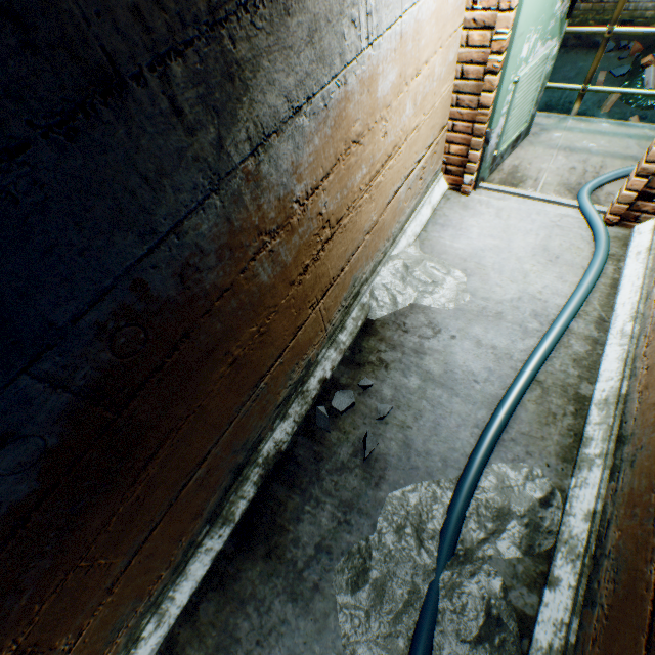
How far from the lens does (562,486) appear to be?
1.81m

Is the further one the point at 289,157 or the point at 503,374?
the point at 503,374

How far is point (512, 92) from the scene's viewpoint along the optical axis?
8.57ft

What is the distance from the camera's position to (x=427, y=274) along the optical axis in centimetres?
263

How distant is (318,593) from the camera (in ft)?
5.69

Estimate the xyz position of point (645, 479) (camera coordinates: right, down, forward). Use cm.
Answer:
(135, 64, 139)

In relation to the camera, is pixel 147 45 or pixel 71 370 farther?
pixel 71 370

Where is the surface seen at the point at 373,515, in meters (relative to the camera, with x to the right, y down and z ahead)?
(0.26, 1.08, 1.88)

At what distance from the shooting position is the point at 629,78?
4.94 m

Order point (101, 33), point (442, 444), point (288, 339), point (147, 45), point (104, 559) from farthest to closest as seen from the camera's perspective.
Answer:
1. point (442, 444)
2. point (288, 339)
3. point (104, 559)
4. point (147, 45)
5. point (101, 33)

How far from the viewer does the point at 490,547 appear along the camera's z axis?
5.61ft

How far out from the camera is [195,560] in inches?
71.1

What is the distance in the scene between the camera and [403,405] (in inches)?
86.0

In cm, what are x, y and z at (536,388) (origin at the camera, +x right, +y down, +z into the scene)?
(135, 39, 211)

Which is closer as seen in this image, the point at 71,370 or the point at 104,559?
the point at 71,370

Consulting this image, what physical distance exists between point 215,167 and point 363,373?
1688 millimetres

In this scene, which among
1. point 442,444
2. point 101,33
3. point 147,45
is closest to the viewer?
point 101,33

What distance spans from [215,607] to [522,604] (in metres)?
1.57

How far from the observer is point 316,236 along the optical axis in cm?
167

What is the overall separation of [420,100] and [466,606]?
282 cm

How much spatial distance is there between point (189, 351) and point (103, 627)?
4.24 feet

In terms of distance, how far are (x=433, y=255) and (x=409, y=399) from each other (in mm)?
1325

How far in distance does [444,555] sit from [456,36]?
3.19 metres
